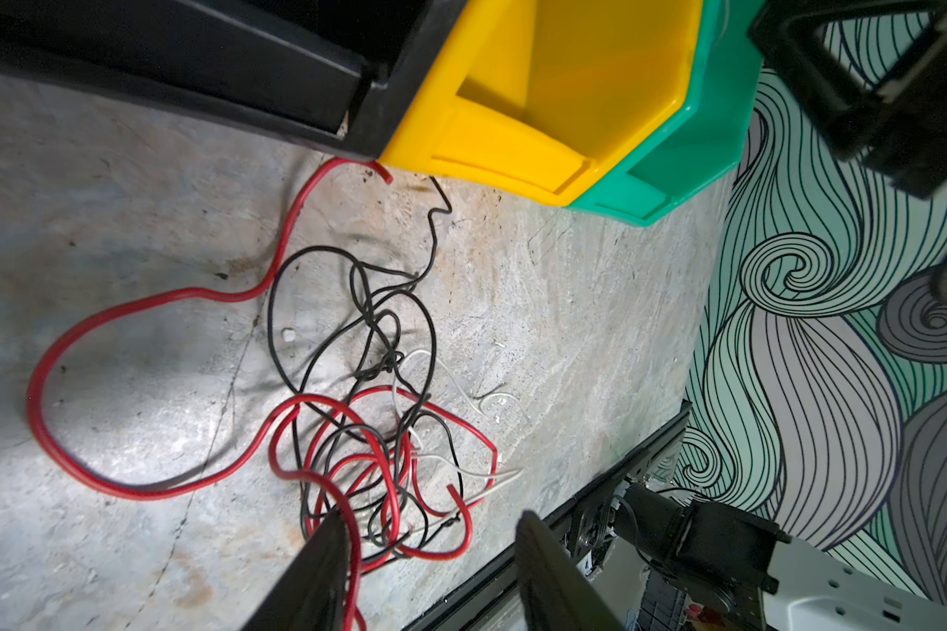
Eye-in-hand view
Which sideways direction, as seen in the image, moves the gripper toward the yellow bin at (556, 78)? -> right
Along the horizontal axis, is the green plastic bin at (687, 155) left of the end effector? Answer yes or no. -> No.
